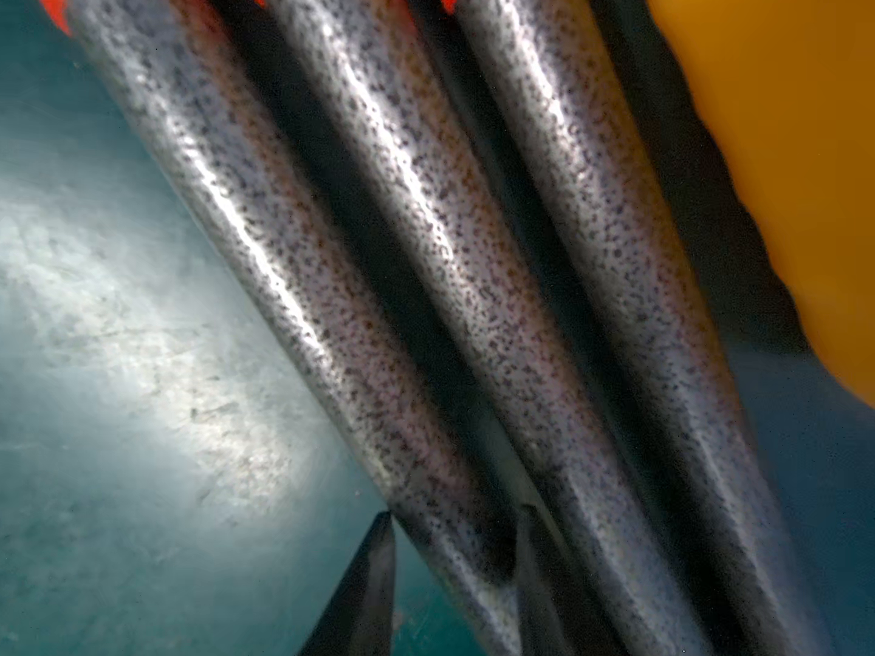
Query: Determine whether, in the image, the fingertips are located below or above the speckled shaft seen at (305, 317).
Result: below
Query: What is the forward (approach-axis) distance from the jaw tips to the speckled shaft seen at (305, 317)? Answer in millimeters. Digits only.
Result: 7
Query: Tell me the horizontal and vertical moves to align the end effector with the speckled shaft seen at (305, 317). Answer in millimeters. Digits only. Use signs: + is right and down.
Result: -32, -52
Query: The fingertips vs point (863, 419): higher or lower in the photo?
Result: lower
